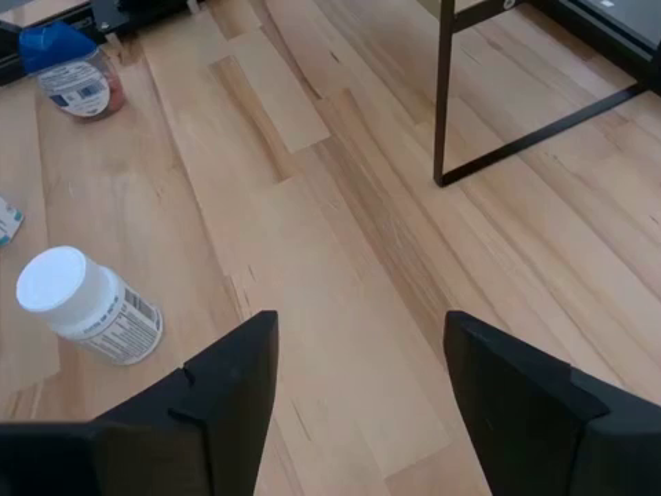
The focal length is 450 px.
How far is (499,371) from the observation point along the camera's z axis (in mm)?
80

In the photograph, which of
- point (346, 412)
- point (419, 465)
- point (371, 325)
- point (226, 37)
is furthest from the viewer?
point (226, 37)

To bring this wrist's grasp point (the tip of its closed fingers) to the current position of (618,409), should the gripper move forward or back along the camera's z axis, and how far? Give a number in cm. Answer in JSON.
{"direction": "back", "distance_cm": 4.8}

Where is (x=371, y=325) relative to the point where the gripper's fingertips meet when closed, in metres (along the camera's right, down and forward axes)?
(0.019, 0.035, 0.204)

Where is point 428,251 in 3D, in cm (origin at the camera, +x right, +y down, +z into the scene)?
(7.3, 0.3, 33.5)

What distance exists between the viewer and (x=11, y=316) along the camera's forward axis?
364 millimetres

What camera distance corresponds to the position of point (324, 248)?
1.151ft

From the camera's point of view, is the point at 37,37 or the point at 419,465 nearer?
the point at 419,465

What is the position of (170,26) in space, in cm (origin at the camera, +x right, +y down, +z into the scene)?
(-19.8, -27.2, 54.9)

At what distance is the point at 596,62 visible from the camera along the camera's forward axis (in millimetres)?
405

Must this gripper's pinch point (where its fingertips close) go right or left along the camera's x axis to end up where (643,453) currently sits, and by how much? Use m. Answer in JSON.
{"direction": "right", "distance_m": 0.025}

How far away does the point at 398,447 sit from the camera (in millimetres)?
272

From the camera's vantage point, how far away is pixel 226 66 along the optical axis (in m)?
0.489

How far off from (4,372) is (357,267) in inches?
11.09

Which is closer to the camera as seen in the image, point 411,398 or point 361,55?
point 411,398

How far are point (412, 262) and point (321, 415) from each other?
12.6cm

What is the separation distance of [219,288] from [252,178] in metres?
0.108

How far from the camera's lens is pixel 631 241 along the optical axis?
0.314 meters

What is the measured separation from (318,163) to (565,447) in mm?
352

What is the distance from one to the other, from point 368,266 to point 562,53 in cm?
28.3

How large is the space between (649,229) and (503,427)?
0.310m

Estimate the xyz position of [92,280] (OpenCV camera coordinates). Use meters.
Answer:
(-0.141, 0.019, 0.264)

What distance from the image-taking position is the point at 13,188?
444 mm

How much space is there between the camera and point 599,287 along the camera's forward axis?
0.991 ft

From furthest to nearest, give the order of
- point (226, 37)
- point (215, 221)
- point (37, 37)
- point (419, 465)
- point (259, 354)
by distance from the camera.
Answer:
point (226, 37) → point (37, 37) → point (215, 221) → point (419, 465) → point (259, 354)

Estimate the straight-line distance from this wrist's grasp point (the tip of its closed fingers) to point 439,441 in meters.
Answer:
0.196

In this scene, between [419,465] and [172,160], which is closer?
[419,465]
